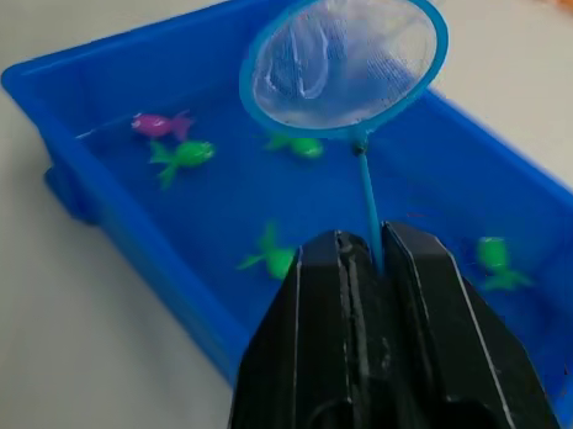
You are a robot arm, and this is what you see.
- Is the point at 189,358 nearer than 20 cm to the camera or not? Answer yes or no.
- No.
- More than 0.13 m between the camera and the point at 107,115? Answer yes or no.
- Yes.
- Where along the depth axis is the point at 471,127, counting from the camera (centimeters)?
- 27.7 cm.
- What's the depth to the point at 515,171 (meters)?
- I'd say 0.265 m.
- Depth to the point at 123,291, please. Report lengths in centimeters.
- Close to 27.0 cm.
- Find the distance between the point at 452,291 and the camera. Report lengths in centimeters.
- Looks like 6.6 cm.
